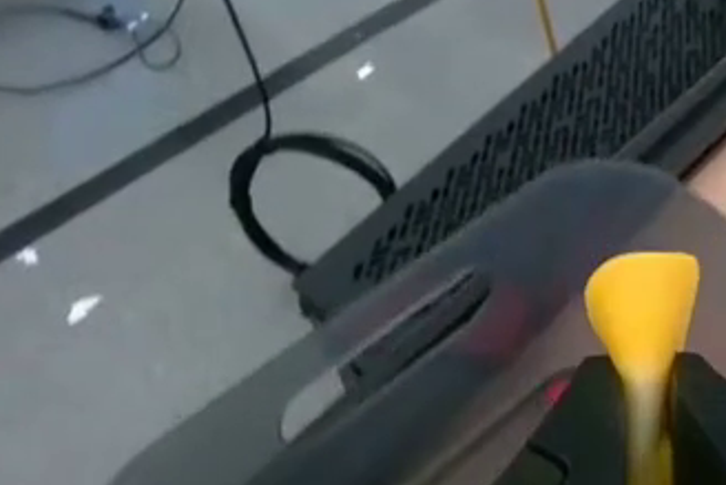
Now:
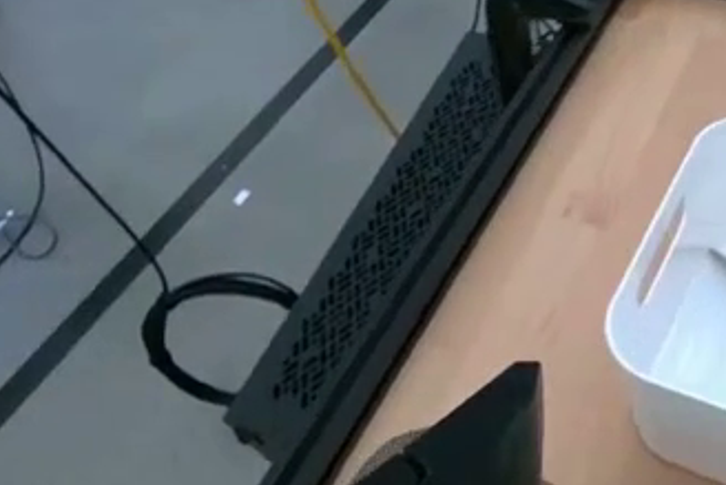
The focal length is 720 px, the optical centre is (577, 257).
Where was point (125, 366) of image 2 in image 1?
[204, 198]
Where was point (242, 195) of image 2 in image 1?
[366, 70]
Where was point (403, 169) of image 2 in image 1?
[562, 79]
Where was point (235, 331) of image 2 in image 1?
[321, 199]
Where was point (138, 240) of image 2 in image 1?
[259, 78]
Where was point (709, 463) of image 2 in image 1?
out of view
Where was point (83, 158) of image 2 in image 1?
out of view
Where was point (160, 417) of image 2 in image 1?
[222, 260]
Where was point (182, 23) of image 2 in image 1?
out of view
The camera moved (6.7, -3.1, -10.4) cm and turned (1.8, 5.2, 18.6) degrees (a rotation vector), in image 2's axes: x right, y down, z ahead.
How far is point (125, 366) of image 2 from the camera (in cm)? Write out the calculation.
In image 1: (204, 198)
Lens distortion: small
Without the rotation = (204, 198) rotated by (-1.8, -5.2, -18.6) degrees = (122, 357)
Shift in y = 357 - 366 = -9 px, too small to triangulate
Depth by eye ≈ 135.8 cm
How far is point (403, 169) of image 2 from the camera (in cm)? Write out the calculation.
In image 1: (562, 79)
Lens distortion: small
Without the rotation = (562, 79) rotated by (-1.8, -5.2, -18.6) degrees = (445, 125)
Shift in y = 125 - 169 = -44 px
Pixels from centre = 125 - 257 = -132 px
Depth = (focal length × move down - pixels from centre × move ahead) / shift = (720 × (-3.1) - (-132) × (-10.4)) / (-44) = (-2232 - 1372.8) / (-44) = -3604.8 / (-44) = 81.9 cm
